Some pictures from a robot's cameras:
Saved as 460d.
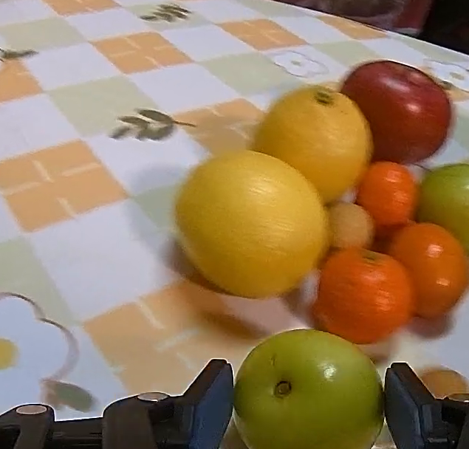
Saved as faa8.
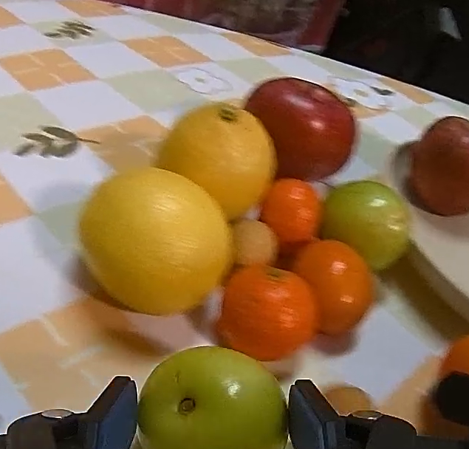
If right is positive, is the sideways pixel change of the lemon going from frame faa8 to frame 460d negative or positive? positive
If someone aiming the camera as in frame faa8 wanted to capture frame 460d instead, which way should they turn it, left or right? left
